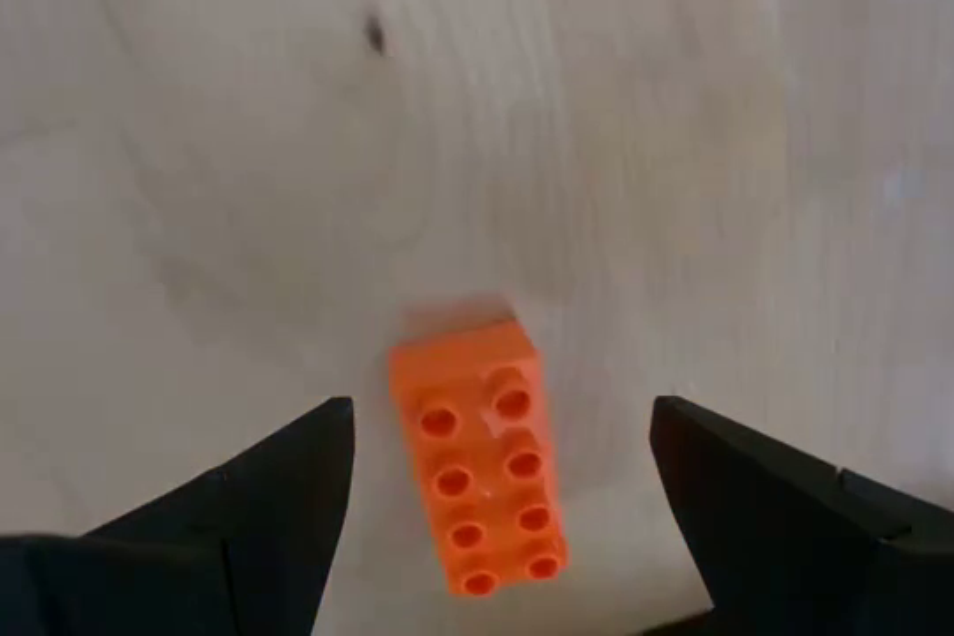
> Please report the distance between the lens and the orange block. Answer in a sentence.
I'd say 118 mm.
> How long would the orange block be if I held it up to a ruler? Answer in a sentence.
It's 62 mm long.
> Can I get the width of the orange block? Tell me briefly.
30 mm
